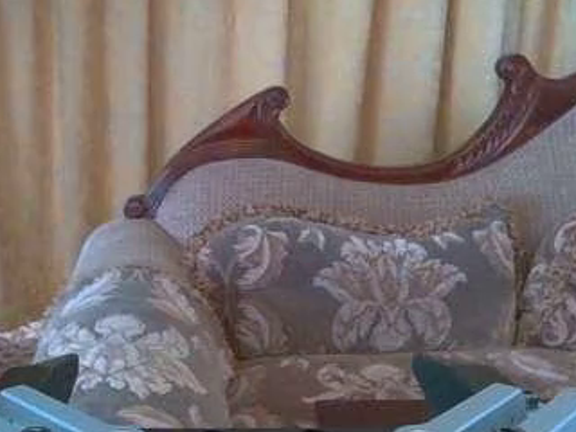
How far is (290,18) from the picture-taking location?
2.071 m

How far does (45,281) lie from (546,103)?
60.67 inches

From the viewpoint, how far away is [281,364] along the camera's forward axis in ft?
4.530

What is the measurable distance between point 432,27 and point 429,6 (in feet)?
0.207

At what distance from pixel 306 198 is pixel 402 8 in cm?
83.4

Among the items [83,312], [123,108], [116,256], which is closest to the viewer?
[83,312]

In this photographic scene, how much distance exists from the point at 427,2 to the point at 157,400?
1592 millimetres

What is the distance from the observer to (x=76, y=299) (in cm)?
121.6

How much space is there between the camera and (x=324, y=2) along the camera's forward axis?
6.918ft

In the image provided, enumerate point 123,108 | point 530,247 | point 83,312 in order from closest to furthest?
1. point 83,312
2. point 530,247
3. point 123,108

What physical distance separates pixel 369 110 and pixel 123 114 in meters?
0.753

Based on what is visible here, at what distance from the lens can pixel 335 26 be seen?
212.0 cm

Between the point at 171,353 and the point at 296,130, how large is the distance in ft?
4.096

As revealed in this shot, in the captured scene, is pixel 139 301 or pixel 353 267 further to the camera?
pixel 353 267

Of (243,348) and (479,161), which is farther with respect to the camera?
(479,161)

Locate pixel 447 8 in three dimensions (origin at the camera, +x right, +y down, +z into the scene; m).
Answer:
(0.463, -0.612, 2.130)

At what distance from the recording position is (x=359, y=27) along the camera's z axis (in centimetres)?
211.6

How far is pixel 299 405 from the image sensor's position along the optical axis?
4.107 feet

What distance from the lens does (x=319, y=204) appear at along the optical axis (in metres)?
1.614

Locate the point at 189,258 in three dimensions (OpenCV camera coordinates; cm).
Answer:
(-19.9, 8.5, 142.2)

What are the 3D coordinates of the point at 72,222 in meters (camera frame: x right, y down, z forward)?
(-0.676, 0.020, 2.175)

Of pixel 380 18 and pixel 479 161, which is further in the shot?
pixel 380 18

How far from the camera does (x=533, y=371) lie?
1.378m
